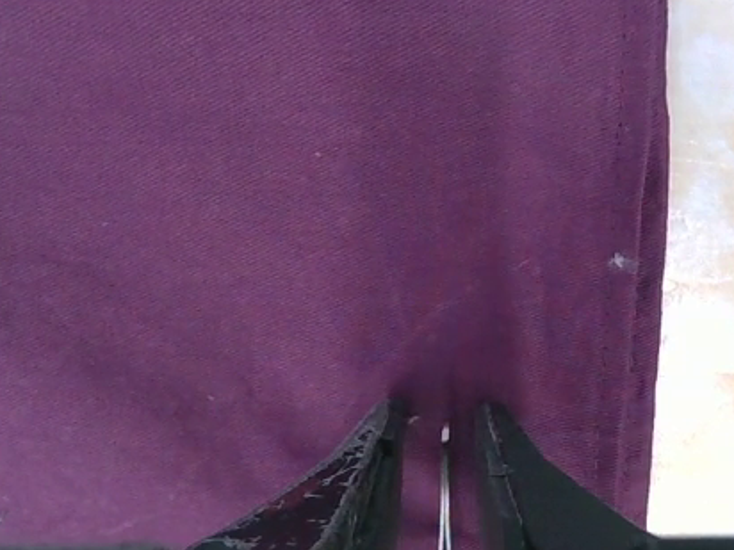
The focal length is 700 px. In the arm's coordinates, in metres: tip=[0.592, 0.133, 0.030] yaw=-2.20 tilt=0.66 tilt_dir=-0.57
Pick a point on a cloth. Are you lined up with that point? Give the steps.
Cloth: at (266, 153)
Spot straight below the gripper: (440, 403)
Gap right in the picture ≈ -0.034 m
Gap up in the picture ≈ 0.052 m
Picture right, in the arm's axes = (cos(yaw), sin(yaw)) = (cos(-2.20), sin(-2.20)) = (-0.589, -0.808)
Picture up, in the arm's axes = (-sin(yaw), cos(yaw)) = (0.808, -0.589)
Move = gap right × picture right + gap up × picture up = -0.034 × (-0.589, -0.808) + 0.052 × (0.808, -0.589) = (0.062, -0.003) m
Goal = tip + move = (0.592, 0.133) + (0.062, -0.003) = (0.654, 0.130) m
Length of the move = √(0.062² + (-0.003)²) = 0.062 m
Lined up (within 0.02 m)? 0.062 ≥ 0.02, so no
